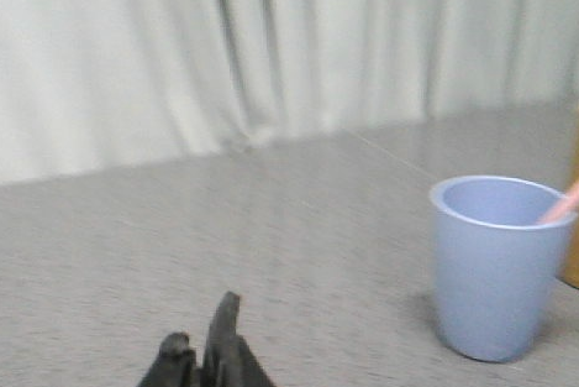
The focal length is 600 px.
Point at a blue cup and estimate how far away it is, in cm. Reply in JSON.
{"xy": [499, 261], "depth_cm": 35.5}
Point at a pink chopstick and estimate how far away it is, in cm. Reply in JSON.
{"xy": [578, 198], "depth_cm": 35.0}
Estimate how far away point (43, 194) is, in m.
0.699
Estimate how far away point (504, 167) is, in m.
0.700
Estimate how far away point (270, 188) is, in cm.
68.2
